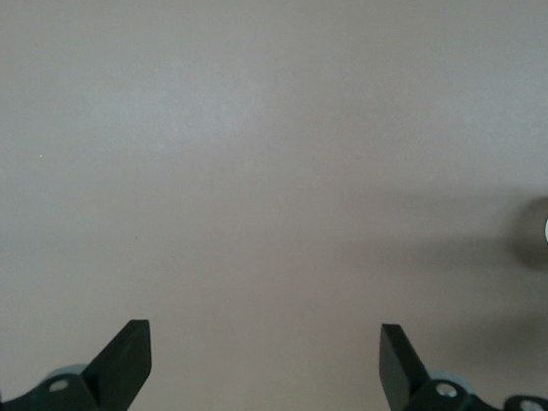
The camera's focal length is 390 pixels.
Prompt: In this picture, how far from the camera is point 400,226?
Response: The distance between the camera and point 400,226 comes out to 0.619 metres.

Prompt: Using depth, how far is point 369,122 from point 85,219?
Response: The distance separating point 369,122 and point 85,219 is roughly 0.497 metres.

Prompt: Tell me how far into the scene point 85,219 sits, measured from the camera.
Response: From where the picture was taken, point 85,219 is about 0.671 metres away.

